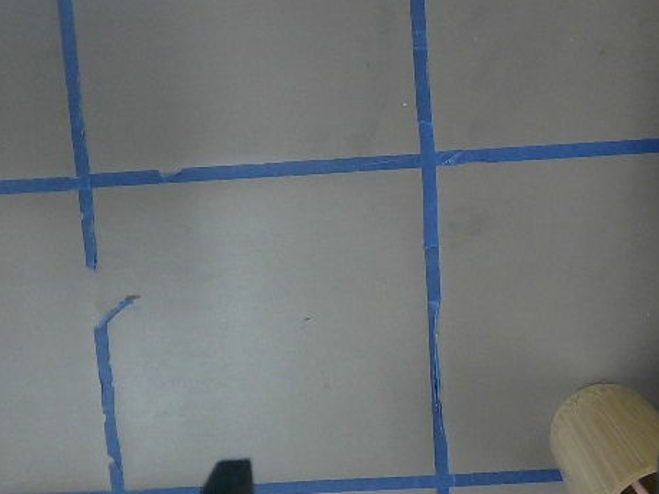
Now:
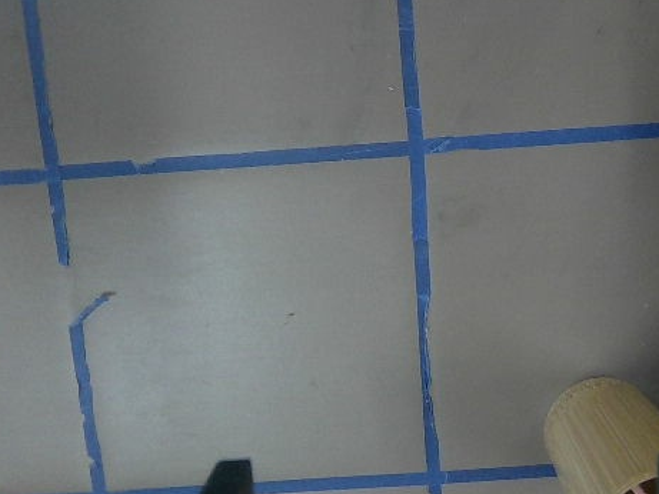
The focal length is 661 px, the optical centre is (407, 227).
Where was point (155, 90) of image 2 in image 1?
[182, 104]
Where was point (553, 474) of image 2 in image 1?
[560, 478]
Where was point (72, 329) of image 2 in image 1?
[97, 330]
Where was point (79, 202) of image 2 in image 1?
[107, 209]
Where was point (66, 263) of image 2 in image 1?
[93, 267]
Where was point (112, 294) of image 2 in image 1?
[136, 298]
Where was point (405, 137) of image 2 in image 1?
[417, 150]
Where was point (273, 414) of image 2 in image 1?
[288, 416]
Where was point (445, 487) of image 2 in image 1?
[453, 490]
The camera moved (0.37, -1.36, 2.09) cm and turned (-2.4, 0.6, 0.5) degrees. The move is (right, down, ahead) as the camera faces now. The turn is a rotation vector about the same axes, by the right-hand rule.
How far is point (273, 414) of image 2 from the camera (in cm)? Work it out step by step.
In image 1: (288, 416)
Lens distortion: small
With the camera's turn undone = (288, 416) rotated by (2.4, -0.6, -0.5) degrees = (284, 388)
Parallax in y = 388 - 414 = -26 px
Pixels from centre = 388 - 227 = 161 px
Depth = (focal length * move down - pixels from centre * move ahead) / parallax = (661 * (-1.36) - 161 * 2.09) / (-26) = (-898.96 - 336.49) / (-26) = -1235.45 / (-26) = 47.5 cm
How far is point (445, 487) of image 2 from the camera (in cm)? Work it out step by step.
In image 1: (453, 490)
Lens distortion: small
With the camera's turn undone = (453, 490) rotated by (2.4, -0.6, -0.5) degrees = (448, 458)
Parallax in y = 458 - 487 = -29 px
Pixels from centre = 458 - 227 = 231 px
Depth = (focal length * move down - pixels from centre * move ahead) / parallax = (661 * (-1.36) - 231 * 2.09) / (-29) = (-898.96 - 482.79) / (-29) = -1381.75 / (-29) = 47.6 cm
